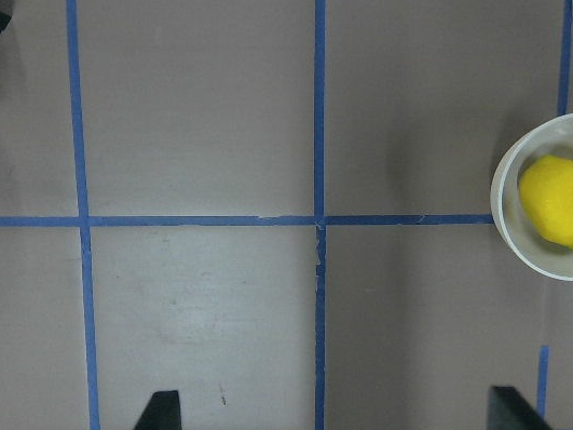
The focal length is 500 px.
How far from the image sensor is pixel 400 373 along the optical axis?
20.97 inches

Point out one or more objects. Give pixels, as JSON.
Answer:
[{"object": "bowl", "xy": [507, 179]}]

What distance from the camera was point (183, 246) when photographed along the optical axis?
0.513 meters

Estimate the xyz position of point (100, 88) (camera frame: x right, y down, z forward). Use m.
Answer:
(-0.182, -0.124, 0.492)

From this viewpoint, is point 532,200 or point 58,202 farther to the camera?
point 58,202

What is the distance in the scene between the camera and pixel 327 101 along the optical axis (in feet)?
1.620

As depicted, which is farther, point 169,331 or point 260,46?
point 169,331

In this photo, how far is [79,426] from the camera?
1.768 feet

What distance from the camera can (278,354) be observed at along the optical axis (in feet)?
1.736

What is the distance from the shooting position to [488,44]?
19.20 inches

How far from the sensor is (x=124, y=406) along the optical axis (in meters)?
0.536

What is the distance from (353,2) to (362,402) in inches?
16.17

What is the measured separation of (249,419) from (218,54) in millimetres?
381

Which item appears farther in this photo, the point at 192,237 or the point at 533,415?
the point at 192,237

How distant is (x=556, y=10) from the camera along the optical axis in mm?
484

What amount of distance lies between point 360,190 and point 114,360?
0.313 metres

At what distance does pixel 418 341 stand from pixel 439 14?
0.333 m

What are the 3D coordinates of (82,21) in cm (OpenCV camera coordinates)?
(-19.6, -18.7, 48.3)
